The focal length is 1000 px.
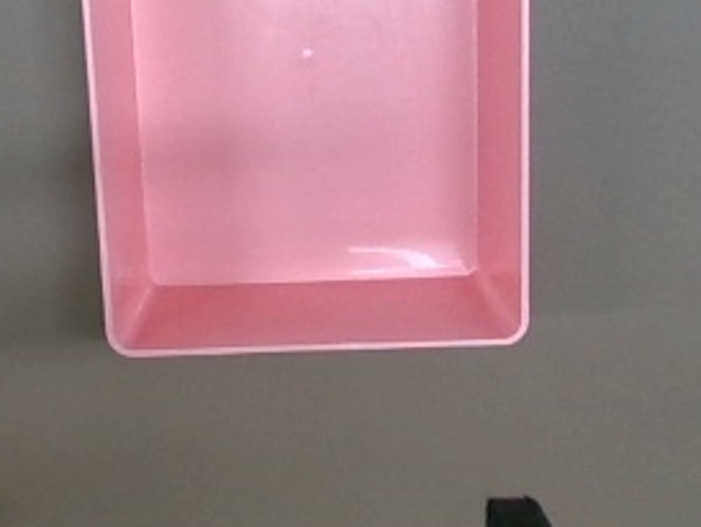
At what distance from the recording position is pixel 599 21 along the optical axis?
0.629 m

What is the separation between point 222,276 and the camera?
667 mm

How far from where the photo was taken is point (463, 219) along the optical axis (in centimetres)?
66.3

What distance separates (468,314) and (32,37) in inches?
12.81

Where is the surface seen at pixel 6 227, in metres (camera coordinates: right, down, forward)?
(-0.231, -0.024, 0.649)

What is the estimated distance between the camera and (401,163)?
650mm

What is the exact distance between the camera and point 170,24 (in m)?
0.617

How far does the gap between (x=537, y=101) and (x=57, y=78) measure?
310 millimetres

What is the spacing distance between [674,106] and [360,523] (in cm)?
35.3

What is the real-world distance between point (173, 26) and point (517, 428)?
1.168 ft

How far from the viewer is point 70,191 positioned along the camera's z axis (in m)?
0.644

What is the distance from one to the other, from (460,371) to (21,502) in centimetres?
32.2

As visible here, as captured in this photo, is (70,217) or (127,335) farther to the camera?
(70,217)

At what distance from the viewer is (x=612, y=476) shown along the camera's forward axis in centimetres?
72.0

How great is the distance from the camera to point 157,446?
2.293ft

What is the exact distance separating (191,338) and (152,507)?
18.2cm

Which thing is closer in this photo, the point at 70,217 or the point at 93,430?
the point at 70,217

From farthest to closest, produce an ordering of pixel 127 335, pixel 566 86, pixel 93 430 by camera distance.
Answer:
pixel 93 430
pixel 566 86
pixel 127 335

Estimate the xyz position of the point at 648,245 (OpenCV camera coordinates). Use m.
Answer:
(0.193, -0.014, 0.673)

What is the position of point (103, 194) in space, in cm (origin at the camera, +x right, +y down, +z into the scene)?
(-14.1, -4.0, 55.6)

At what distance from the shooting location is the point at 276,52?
0.626m

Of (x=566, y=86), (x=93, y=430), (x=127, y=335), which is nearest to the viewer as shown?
(x=127, y=335)
